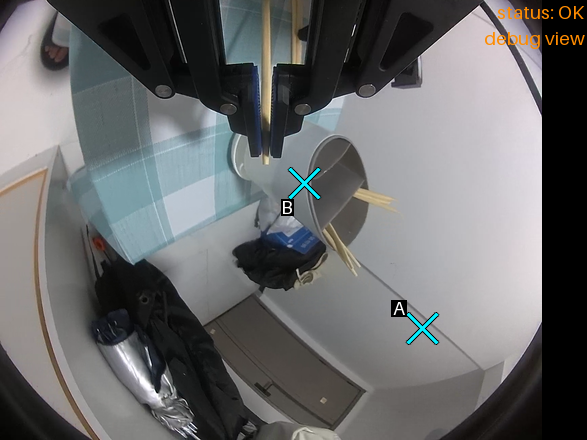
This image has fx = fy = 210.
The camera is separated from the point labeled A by 102 cm.
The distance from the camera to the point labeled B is 19 cm.
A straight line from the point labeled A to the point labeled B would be 168 cm long.
